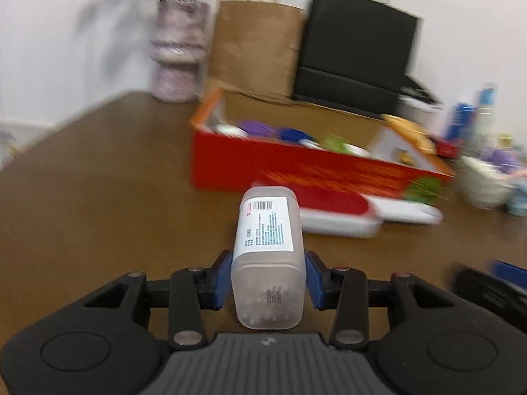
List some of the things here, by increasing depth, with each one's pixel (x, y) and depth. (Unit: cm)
1. red and white case: [322, 211]; 26.8 cm
2. red box: [219, 162]; 28.7 cm
3. yellow object: [402, 157]; 43.6 cm
4. yellow object: [411, 130]; 48.3 cm
5. marbled flower vase: [179, 41]; 51.7 cm
6. brown paper bag: [255, 45]; 57.3 cm
7. blue bottle: [463, 117]; 64.9 cm

